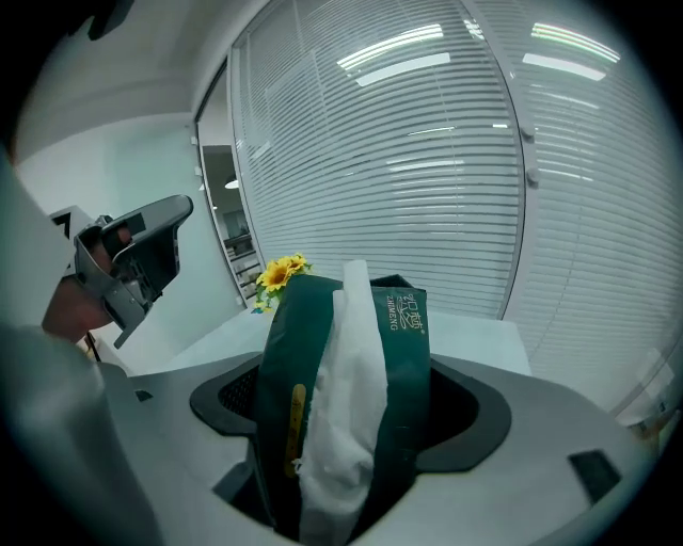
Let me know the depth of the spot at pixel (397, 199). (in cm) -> 39.2 cm
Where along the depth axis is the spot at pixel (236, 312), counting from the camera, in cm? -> 163.8 cm
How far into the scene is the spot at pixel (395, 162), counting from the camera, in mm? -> 353 mm
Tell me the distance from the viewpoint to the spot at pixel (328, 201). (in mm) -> 518 mm
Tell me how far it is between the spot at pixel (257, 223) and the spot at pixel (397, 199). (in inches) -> 28.3 in
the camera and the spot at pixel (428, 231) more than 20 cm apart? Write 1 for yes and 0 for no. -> 1
